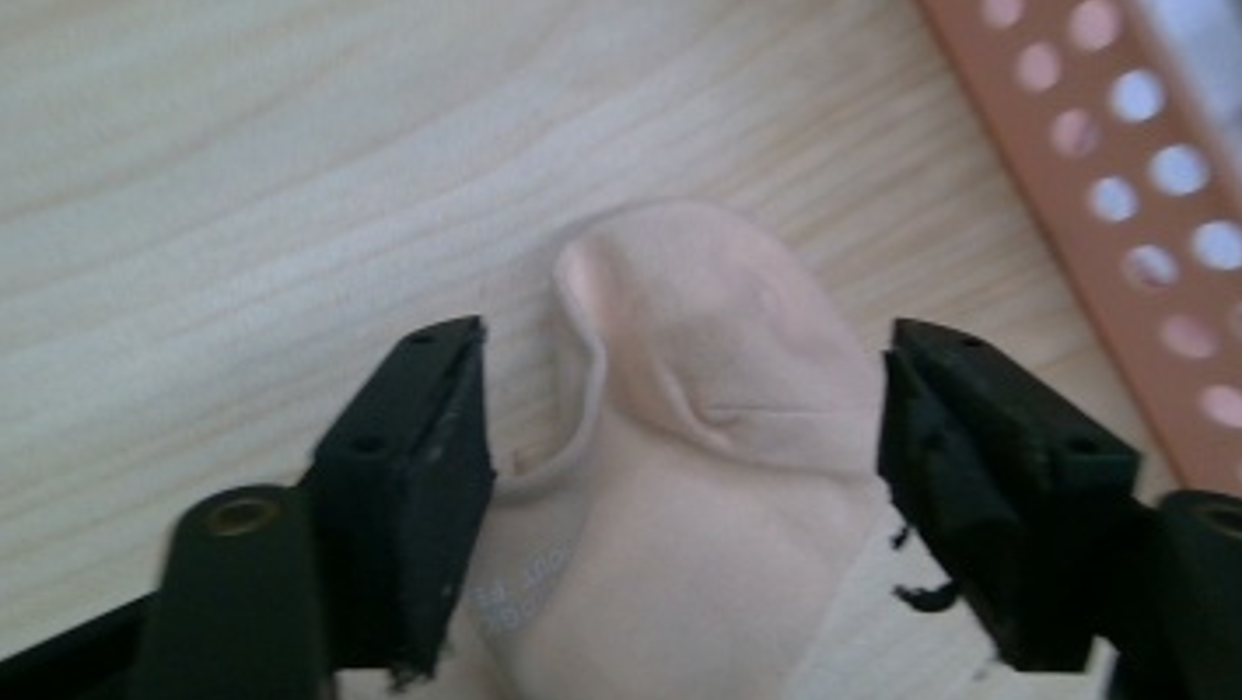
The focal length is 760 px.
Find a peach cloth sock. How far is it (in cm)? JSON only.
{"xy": [666, 554], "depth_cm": 14.8}
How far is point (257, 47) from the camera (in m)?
0.154
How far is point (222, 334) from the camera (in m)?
0.143
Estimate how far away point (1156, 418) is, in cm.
16.2
